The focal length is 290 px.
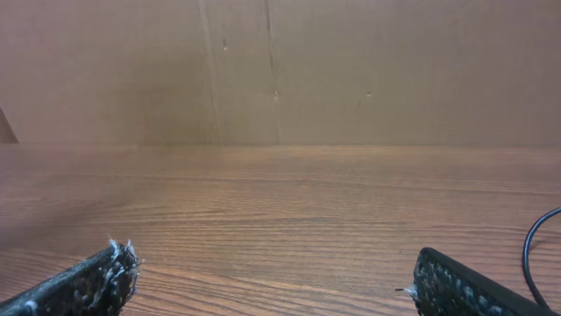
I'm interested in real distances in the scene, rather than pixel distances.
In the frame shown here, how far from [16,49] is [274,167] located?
2.417 feet

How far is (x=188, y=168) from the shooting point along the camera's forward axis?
0.594 m

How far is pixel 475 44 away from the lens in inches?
19.57

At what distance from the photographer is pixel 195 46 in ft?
2.006

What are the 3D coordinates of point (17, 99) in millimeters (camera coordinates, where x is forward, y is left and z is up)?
(785, 724, 158)

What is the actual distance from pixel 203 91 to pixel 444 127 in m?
0.520

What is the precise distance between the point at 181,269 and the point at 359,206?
25.9cm

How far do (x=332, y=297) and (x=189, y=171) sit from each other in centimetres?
39.1

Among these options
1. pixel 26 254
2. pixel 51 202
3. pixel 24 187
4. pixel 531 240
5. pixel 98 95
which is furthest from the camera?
pixel 98 95

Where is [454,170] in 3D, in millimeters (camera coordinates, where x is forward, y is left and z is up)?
(487, -304, -25)

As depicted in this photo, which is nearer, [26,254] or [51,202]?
[26,254]

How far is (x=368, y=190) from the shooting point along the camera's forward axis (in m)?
0.458

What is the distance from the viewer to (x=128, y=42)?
2.106 feet

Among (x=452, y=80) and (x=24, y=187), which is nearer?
(x=452, y=80)

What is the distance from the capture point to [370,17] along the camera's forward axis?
516 millimetres

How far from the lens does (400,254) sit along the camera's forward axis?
1.091 feet

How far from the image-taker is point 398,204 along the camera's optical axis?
41.8cm

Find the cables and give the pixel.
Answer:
(527,244)
